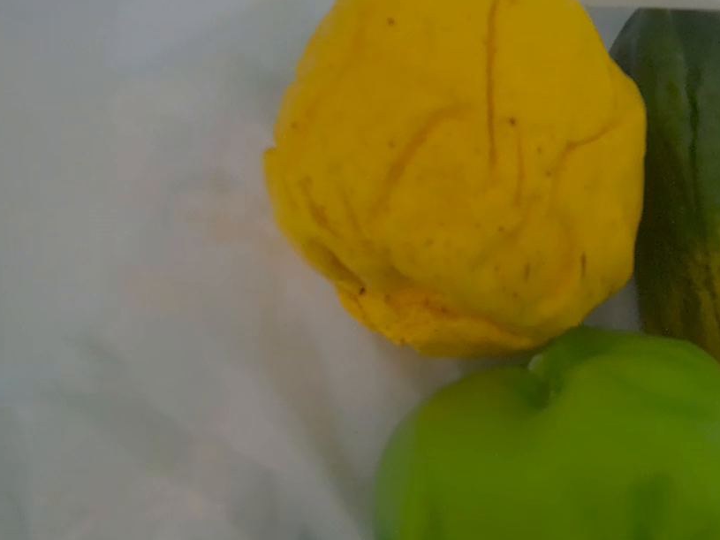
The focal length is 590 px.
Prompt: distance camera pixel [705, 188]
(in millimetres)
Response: 106 mm

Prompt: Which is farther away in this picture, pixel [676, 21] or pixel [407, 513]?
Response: pixel [676, 21]

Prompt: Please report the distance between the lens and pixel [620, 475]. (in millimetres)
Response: 75 mm

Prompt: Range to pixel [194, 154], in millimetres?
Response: 159 mm

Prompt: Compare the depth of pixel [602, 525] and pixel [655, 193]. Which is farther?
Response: pixel [655, 193]

